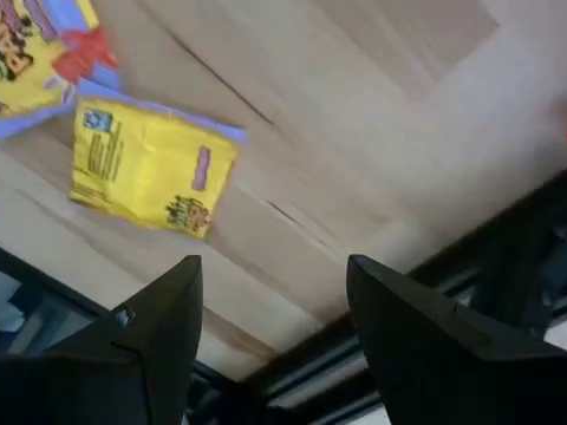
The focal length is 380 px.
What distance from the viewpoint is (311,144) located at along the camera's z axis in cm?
19.2

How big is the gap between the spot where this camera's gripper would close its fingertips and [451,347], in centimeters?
5.2

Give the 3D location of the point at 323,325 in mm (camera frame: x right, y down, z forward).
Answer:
(26, 77, 267)

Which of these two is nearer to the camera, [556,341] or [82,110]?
[82,110]

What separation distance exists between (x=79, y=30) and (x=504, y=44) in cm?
18.1

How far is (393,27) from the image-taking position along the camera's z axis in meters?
0.163

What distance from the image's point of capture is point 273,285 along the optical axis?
0.247 meters

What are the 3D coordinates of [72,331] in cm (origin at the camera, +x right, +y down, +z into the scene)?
(-15.0, 8.5, 26.0)

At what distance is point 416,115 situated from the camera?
18.3 centimetres

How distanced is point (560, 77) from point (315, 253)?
0.141m

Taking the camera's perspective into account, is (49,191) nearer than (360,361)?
Yes

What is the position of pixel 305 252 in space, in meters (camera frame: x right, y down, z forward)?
(0.012, 0.023, 0.231)

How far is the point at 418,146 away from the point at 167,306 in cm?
15.8

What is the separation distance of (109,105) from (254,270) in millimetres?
127

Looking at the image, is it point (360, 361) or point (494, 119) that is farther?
point (360, 361)

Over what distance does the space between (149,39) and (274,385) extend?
0.243 m

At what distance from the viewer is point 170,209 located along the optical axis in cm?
20.4

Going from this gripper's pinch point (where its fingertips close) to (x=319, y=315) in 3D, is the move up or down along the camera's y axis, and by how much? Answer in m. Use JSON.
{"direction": "down", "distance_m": 0.051}

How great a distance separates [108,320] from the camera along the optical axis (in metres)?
0.065

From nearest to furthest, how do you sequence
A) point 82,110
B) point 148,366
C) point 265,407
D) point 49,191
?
1. point 148,366
2. point 82,110
3. point 49,191
4. point 265,407

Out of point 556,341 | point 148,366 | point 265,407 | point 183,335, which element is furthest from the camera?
point 265,407

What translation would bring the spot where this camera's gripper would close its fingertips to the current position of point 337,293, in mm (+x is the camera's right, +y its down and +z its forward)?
(33, 34, 140)

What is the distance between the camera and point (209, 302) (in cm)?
25.8

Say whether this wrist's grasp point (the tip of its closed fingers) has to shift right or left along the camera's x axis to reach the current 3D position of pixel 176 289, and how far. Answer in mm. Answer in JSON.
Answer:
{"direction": "left", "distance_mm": 23}

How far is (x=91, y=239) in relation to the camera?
0.228 metres

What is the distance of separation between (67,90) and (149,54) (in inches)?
1.78

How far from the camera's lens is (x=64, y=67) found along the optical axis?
16.6 centimetres
